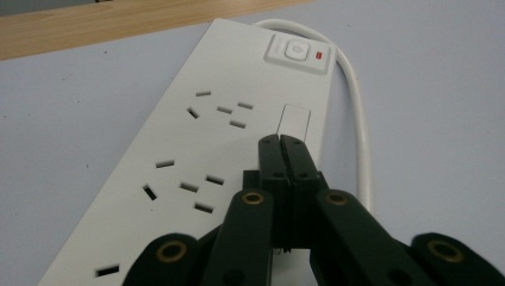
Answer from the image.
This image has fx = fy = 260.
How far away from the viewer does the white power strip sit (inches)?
5.6
